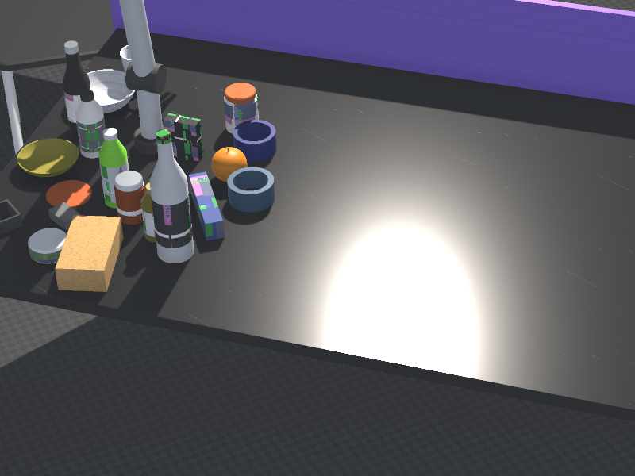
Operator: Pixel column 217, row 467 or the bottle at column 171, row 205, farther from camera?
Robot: pixel column 217, row 467
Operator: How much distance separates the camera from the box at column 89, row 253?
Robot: approx. 3.58 m
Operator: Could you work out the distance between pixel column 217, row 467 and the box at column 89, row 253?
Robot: approx. 0.99 m
